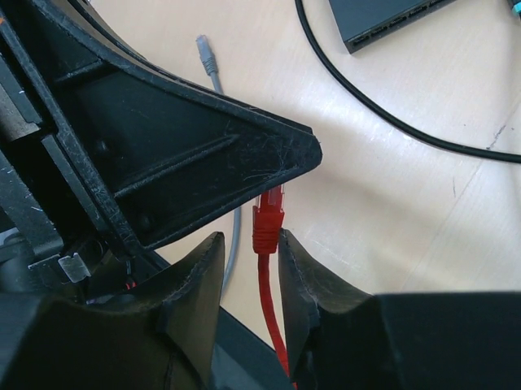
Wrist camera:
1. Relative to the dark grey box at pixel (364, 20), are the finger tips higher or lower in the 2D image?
The finger tips are lower in the 2D image.
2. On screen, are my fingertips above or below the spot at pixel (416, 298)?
The fingertips appear above the spot at pixel (416, 298) in the photo.
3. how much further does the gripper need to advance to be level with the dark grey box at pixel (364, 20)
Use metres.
Close to 0.180 metres.
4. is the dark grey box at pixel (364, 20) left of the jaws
no
